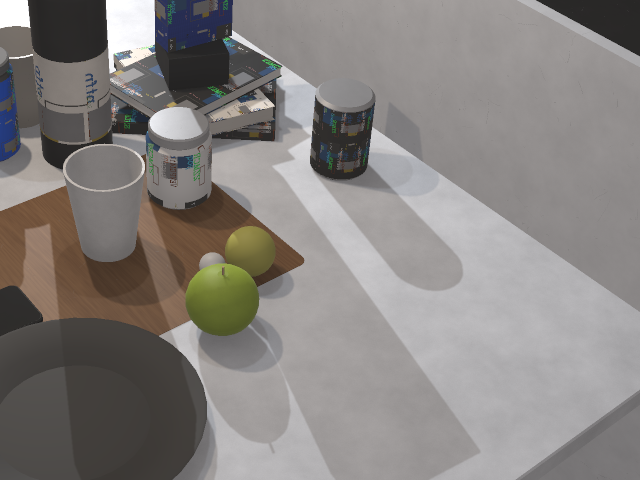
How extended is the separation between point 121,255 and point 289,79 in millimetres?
447

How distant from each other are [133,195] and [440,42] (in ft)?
1.701

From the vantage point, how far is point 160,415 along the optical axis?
1136mm

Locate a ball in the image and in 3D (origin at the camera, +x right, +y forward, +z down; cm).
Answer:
[250, 250], at (-7.6, 127.5, 1.2)

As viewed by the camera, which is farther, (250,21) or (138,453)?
(250,21)

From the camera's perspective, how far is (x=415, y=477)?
110.9 cm

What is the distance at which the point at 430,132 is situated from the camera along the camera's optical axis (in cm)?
164.7

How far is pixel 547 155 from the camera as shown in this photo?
1487 millimetres

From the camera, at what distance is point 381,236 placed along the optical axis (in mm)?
1386

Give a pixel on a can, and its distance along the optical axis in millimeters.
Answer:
(342, 128), 1410 millimeters

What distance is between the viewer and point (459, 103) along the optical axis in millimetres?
1577

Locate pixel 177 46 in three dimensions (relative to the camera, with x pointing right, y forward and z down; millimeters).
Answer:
(-181, 1477, -246)

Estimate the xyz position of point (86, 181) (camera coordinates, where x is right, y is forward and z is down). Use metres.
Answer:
(-0.263, 1.312, -0.066)

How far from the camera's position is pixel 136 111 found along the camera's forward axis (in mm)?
1519

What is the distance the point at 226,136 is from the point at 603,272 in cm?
51.7

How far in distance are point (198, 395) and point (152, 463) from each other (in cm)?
9.0

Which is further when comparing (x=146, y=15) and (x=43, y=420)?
(x=146, y=15)

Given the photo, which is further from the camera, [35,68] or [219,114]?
[219,114]

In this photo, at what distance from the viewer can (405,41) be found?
1614 millimetres
